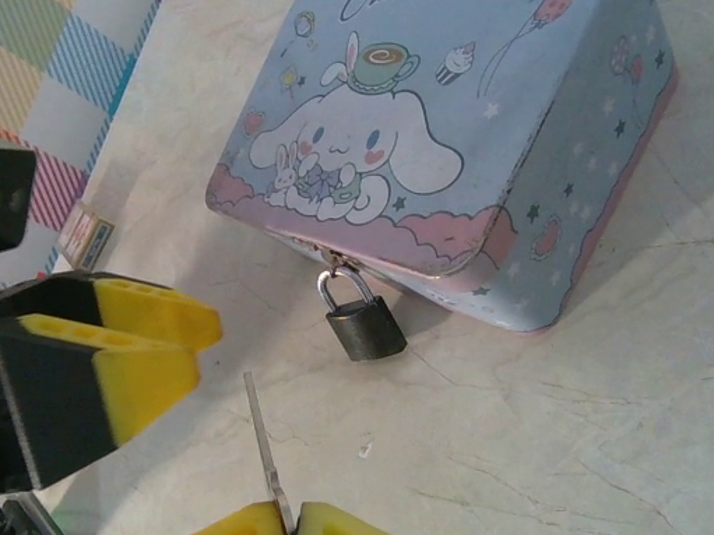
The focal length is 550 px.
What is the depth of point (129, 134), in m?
0.612
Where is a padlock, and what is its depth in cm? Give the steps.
Pixel: (368, 333)
Edges: (333, 328), (383, 300)
Size in pixels = sqrt((383 - 333)^2 + (328 - 300)^2) = 57 px
Real size: about 2.7 cm
Distance from the camera = focal length * real size / size in pixels = 550 * 2.7 / 57 = 26.1 cm
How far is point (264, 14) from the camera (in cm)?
47.4
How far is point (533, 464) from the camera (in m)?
0.208
